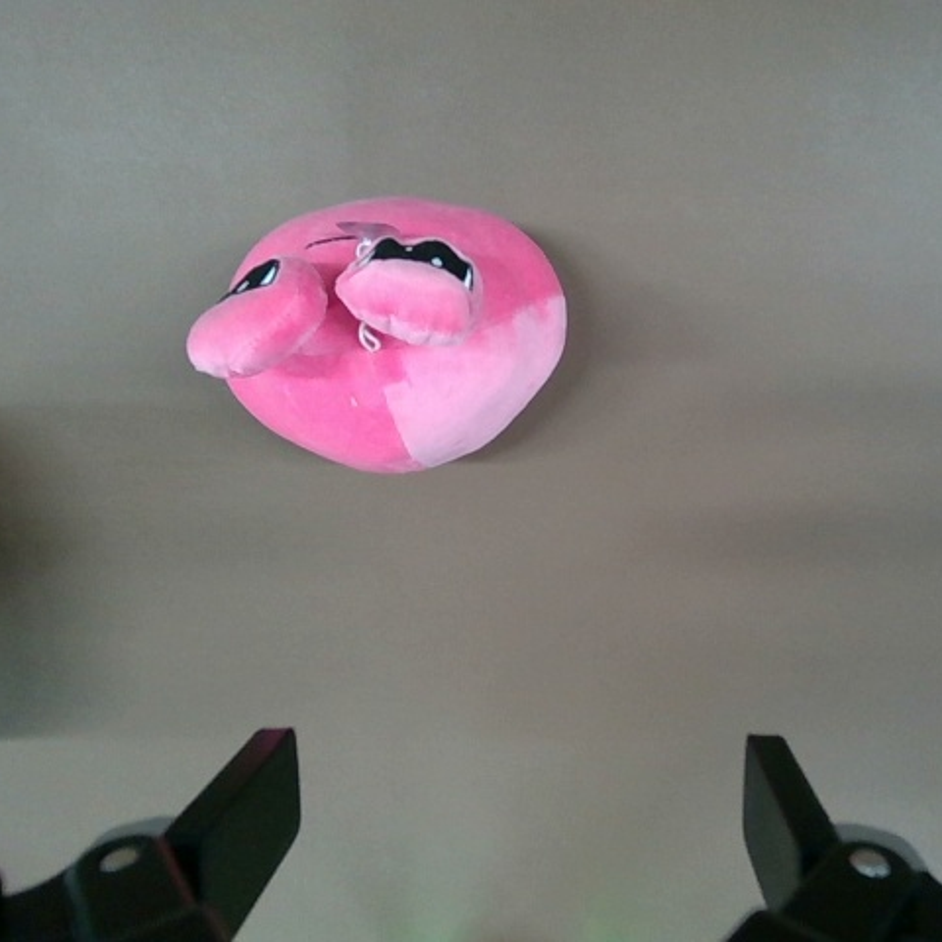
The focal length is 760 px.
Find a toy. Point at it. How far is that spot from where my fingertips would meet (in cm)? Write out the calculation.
Where the fingertips would meet: pixel (530, 750), depth ≈ 16.4 cm
Toy: pixel (385, 332), depth ≈ 30.6 cm
Forward = object depth − fingertip depth = 30.6 − 16.4 = 14.2 cm
Right of the fingertips ≈ -6.8 cm
Down from the fingertips ≈ -11.7 cm
Straight-line distance = √(forward² + right² + down²) = √(14.2² + (-6.8)² + (-11.7)²) = 19.6 cm
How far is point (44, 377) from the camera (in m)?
0.49
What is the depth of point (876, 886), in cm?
9.9
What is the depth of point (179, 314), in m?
0.48
